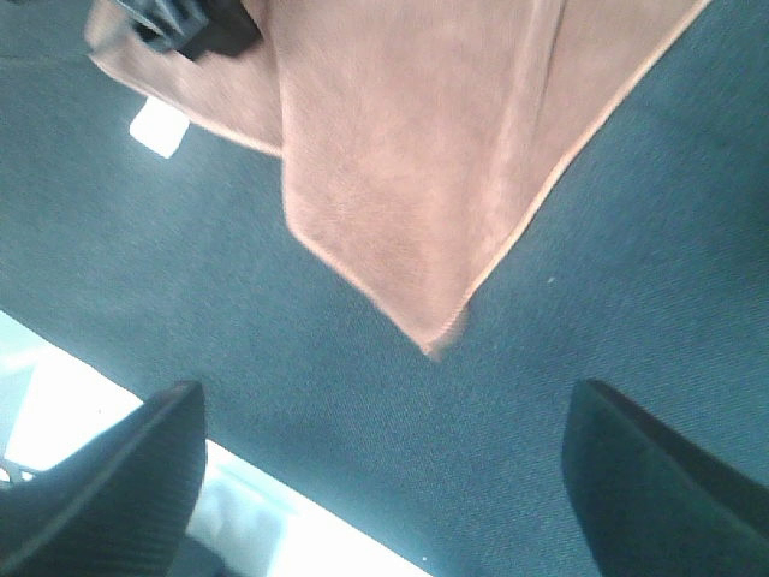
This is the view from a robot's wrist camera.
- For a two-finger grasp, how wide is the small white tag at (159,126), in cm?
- 3.2 cm
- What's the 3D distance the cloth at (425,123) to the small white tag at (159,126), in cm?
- 17.1 cm
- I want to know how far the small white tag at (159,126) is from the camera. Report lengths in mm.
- 381 mm
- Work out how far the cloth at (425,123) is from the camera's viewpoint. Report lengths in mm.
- 338 mm
